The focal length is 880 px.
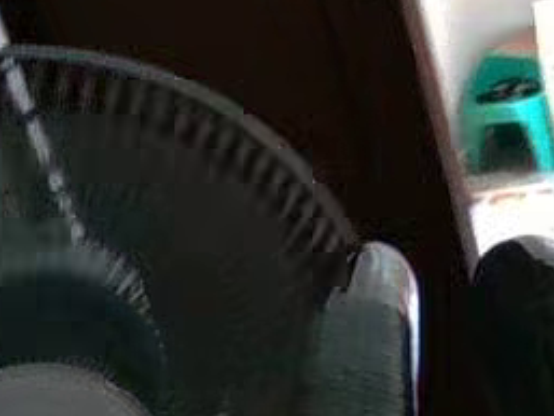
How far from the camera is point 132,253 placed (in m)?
0.42

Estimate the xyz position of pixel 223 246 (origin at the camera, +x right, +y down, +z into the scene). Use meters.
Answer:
(-0.024, 0.018, 0.415)

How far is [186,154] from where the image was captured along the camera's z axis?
400mm

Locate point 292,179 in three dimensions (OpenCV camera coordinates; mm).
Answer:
(7, -12, 394)

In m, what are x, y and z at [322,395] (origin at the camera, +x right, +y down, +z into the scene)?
(0.003, 0.014, 0.066)

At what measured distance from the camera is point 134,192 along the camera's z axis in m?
0.41

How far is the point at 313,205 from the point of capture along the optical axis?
1.303 ft

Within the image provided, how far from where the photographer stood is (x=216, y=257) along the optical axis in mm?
417

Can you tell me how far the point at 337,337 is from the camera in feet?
0.23

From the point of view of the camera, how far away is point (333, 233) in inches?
15.73

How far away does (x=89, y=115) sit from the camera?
394mm

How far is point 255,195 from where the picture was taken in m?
0.40
